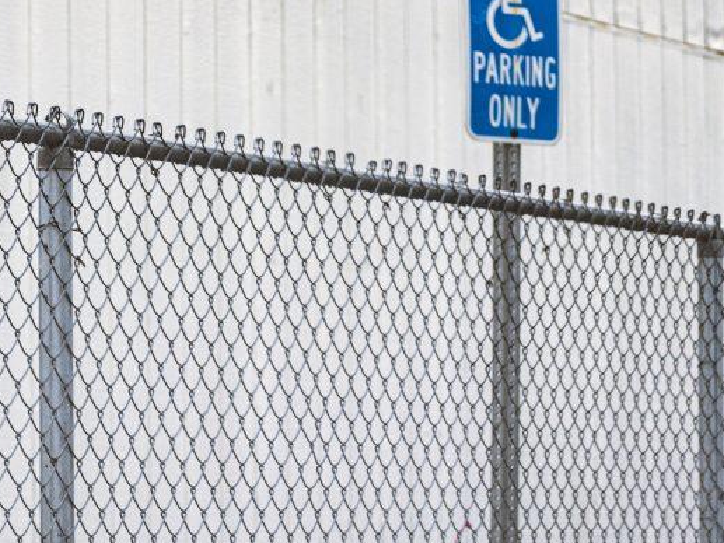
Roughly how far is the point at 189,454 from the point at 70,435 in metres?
6.86

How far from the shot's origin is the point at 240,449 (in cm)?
1623

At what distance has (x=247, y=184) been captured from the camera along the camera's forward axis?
16.5m

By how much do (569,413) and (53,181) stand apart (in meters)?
10.5

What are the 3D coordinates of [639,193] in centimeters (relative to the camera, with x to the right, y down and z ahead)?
(127, -36, 2031)

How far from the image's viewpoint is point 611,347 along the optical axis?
763 inches

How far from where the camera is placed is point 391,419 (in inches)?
675

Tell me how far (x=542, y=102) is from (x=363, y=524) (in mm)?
4210

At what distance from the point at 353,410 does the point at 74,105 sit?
7.83 ft

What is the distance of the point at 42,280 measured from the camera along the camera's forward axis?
8692mm

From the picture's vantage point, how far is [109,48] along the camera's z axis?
51.1 feet

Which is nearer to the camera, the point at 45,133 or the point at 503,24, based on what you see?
the point at 45,133

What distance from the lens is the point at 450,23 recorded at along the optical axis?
18.5 meters

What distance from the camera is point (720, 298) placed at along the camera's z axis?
1204 cm

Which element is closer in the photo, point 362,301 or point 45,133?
point 45,133

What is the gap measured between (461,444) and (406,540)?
0.64m

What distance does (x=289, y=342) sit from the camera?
16659 mm

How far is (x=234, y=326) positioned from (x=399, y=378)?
657mm

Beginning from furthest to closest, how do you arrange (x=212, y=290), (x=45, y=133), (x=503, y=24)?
(x=212, y=290) → (x=503, y=24) → (x=45, y=133)

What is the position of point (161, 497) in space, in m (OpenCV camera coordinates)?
(-0.69, 0.78, 15.24)

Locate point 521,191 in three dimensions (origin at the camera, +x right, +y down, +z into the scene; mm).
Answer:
(407, -205, 11262)

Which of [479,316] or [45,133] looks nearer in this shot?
[45,133]

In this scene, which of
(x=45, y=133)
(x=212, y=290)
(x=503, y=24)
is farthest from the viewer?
(x=212, y=290)
